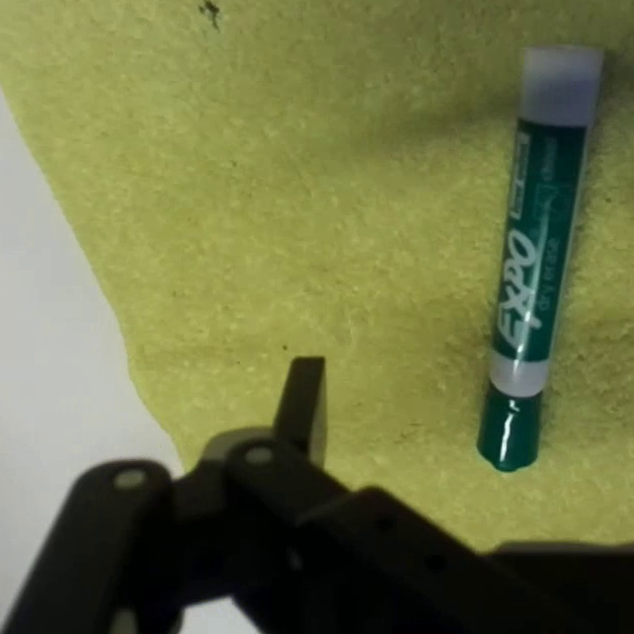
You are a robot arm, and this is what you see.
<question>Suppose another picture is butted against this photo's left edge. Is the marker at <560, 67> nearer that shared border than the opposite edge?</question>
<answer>No.</answer>
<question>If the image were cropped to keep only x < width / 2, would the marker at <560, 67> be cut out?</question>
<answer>Yes.</answer>
